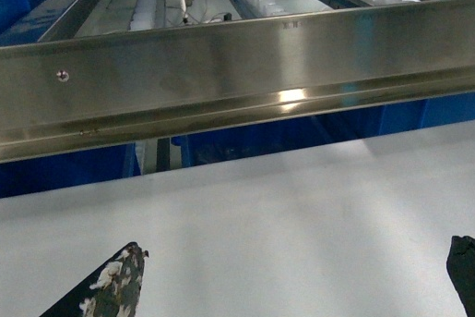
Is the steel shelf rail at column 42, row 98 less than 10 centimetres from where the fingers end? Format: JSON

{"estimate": false}

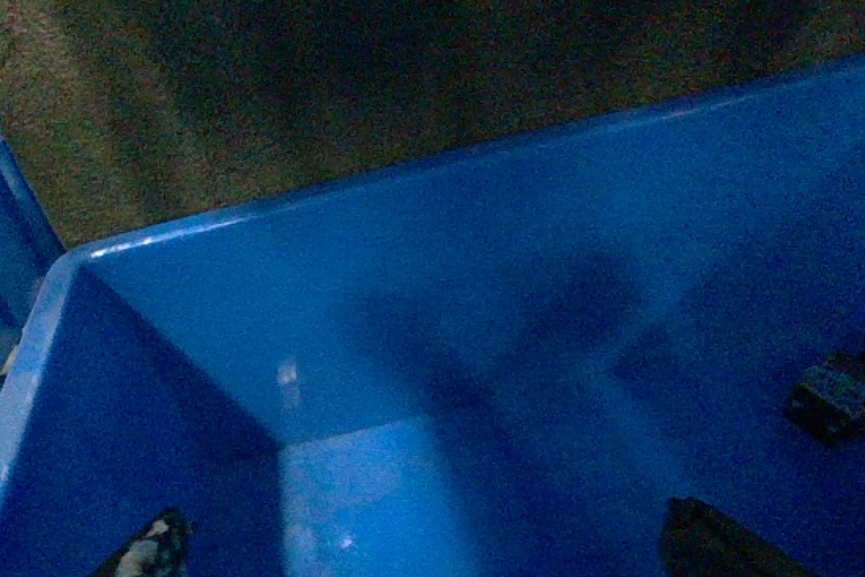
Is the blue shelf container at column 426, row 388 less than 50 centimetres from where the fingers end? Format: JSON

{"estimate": true}

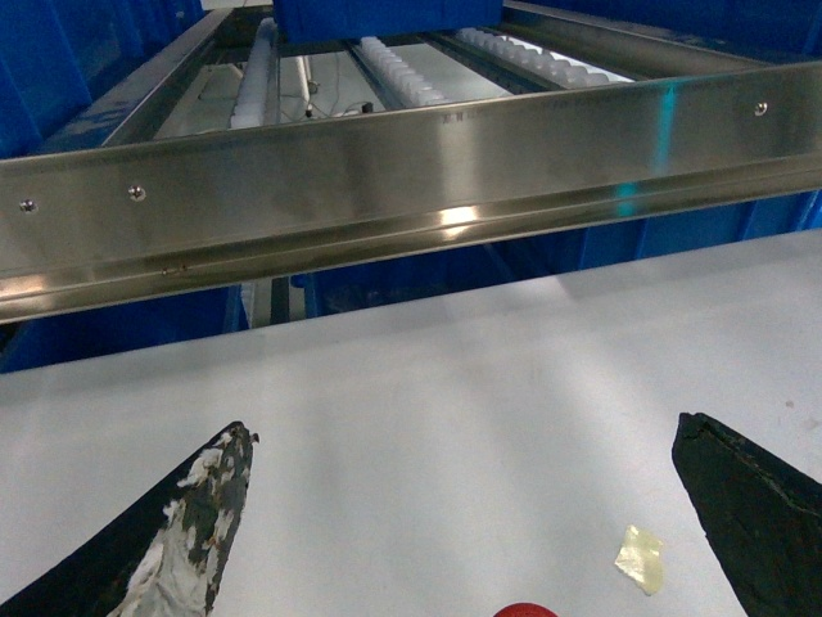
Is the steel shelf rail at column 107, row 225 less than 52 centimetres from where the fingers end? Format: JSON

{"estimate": true}

